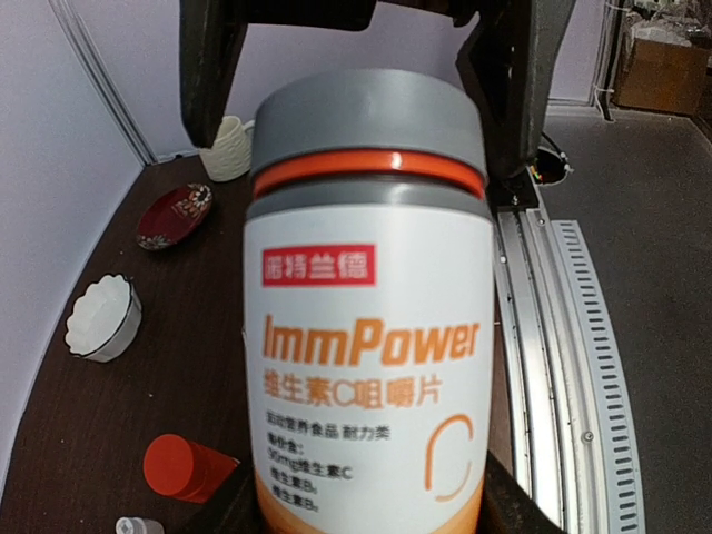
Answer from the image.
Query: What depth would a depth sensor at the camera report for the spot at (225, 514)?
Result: 6.3 centimetres
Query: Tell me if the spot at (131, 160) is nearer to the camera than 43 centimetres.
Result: nope
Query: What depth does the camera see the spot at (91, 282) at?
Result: 54.8 centimetres
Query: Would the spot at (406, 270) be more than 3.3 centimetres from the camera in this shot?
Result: yep
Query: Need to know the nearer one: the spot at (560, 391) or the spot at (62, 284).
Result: the spot at (560, 391)
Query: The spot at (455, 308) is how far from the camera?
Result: 5.8 centimetres
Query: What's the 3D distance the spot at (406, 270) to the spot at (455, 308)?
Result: 1.1 centimetres
